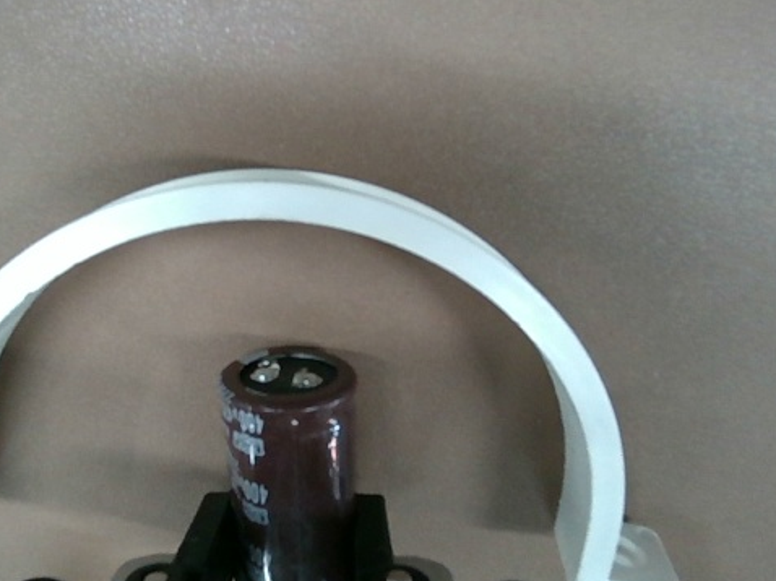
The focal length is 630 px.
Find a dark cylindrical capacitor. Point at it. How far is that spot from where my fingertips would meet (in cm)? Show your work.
Where the fingertips would meet: pixel (292, 553), depth ~ 16.4 cm
Dark cylindrical capacitor: pixel (288, 396), depth ~ 13.1 cm
Ahead = object depth - fingertip depth = 13.1 - 16.4 = -3.3 cm
Right of the fingertips ~ 0.1 cm
Down from the fingertips ~ -4.5 cm
Distance = sqrt(ahead**2 + right**2 + down**2) = sqrt((-3.3)**2 + 0.1**2 + (-4.5)**2) = 5.6 cm
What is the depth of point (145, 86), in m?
0.131
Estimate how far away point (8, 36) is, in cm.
12.7
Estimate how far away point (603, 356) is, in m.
0.152
